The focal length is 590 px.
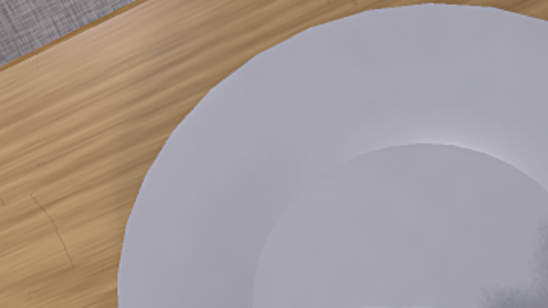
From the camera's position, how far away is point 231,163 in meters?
0.185

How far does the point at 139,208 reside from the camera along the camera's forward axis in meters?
0.188

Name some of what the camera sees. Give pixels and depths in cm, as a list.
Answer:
- plate (438, 212): 18.9 cm

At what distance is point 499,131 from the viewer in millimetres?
177

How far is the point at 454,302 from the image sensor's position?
195mm

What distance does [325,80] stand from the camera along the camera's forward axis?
0.573 ft

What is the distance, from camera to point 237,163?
0.606ft

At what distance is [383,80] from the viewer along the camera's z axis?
0.174 metres

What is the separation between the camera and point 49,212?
210 millimetres
